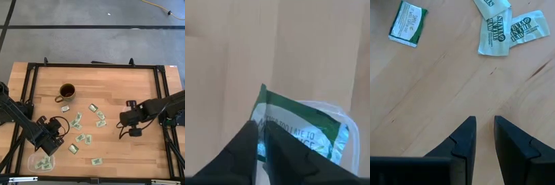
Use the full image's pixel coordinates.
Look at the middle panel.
Is it more than 46 centimetres from the camera to the spot at pixel (279, 85)? (yes/no)
Answer:
no
Guess how far the green sachet near (304, 129) is from the lens. (Unit: cm) Just the number.
Answer:
11.2
Please report the distance between the lens and the spot at pixel (318, 5). (Unit: cm) Just the number.
Answer:
23.6
How much distance separates the camera from the spot at pixel (314, 130), in cm? Just the number.
Answer:
11.3
Is the camera more than 10 centimetres away from the spot at pixel (253, 15)? (yes/no)
Answer:
yes
What distance separates the spot at pixel (208, 6) from the camera, in cm? Just the number.
Answer:
20.5
Give me the depth of the spot at pixel (271, 125). (Unit: cm) Just the number.
Answer:
9.6
